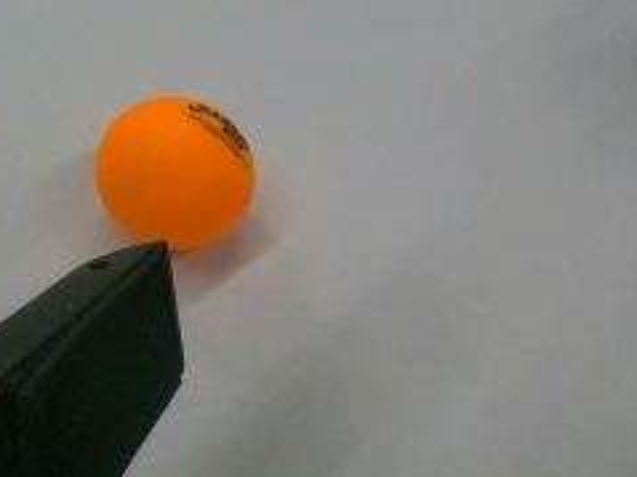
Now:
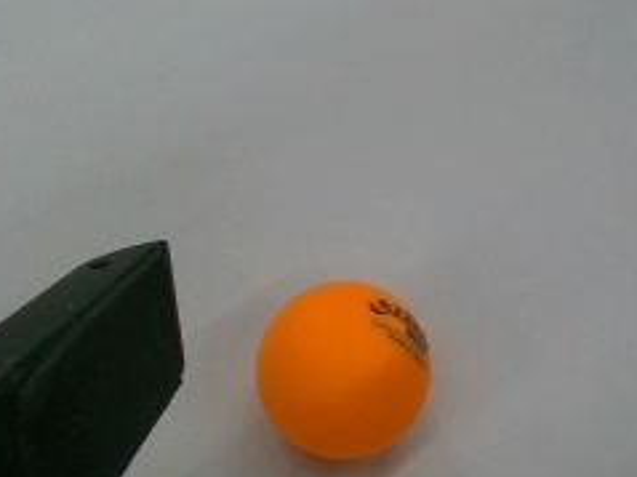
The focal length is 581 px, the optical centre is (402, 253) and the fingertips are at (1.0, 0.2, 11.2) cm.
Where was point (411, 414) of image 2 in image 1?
[234, 202]
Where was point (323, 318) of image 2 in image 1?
[146, 118]
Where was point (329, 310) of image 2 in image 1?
[151, 112]
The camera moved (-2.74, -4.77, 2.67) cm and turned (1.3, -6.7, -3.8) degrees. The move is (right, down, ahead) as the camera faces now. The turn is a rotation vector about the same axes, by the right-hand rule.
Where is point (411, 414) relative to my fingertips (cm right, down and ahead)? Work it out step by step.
In image 1: (234, 202)
Lens distortion: small
Without the rotation = (234, 202) rotated by (-1.3, 6.7, 3.8) degrees = (309, 208)
Disparity in y = 208 - 414 = -206 px
Pixels from centre = 208 - 253 = -45 px
Depth = (focal length · move down - pixels from centre · move ahead) / disparity = (581 · (-4.77) - (-45) · 2.67) / (-206) = (-2771.37 - (-120.15)) / (-206) = -2651.22 / (-206) = 12.9 cm
Right of the camera = (x - centre x) · depth / focal length = (411 - 402) · 12.9 / 581 = 0.2 cm
Down from the camera = (y - centre y) · depth / focal length = (414 - 253) · 12.9 / 581 = 3.6 cm
Offset = (right, down, depth) - fingertips = (0.2, 3.6, 12.9) - (1.0, 0.2, 11.2) = (-0.8, 3.4, 1.7) cm
Would closing now pinch that exact spot? no
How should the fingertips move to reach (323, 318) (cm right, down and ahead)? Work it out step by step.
In image 1: (146, 118)
Lens distortion: small
Without the rotation = (146, 118) rotated by (-1.3, 6.7, 3.8) degrees = (233, 123)
Disparity in y = 123 - 318 = -195 px
Pixels from centre = 123 - 253 = -130 px
Depth = (focal length · move down - pixels from centre · move ahead) / disparity = (581 · (-4.77) - (-130) · 2.67) / (-195) = (-2771.37 - (-347.1)) / (-195) = -2424.27 / (-195) = 12.4 cm
Right of the camera = (x - centre x) · depth / focal length = (323 - 402) · 12.4 / 581 = -1.7 cm
Down from the camera = (y - centre y) · depth / focal length = (318 - 253) · 12.4 / 581 = 1.4 cm
Offset = (right, down, depth) - fingertips = (-1.7, 1.4, 12.4) - (1.0, 0.2, 11.2) = (-2.7, 1.2, 1.2) cm
Would closing now pinch that exact spot? maybe
